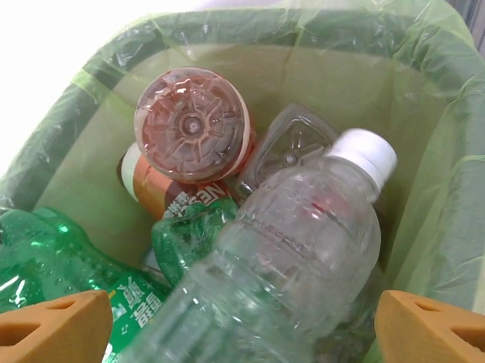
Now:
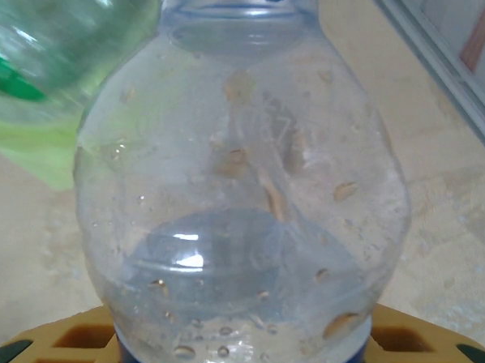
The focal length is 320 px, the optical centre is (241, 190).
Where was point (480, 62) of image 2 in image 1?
out of view
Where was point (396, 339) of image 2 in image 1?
on the gripper
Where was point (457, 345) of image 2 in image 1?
on the gripper
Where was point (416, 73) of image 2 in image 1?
out of view
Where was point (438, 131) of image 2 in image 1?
out of view
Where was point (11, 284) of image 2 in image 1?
out of view
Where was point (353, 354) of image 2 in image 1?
on the gripper
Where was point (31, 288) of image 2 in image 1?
out of view
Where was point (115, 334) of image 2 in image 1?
on the gripper
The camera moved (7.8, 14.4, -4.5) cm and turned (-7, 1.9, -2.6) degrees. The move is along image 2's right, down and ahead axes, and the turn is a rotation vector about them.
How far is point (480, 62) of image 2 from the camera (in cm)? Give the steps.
In image 1: out of view, so can't triangulate
Depth ≈ 41.7 cm
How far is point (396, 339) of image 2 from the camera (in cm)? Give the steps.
In image 1: it moves with the camera, so can't triangulate
Depth ≈ 6.9 cm
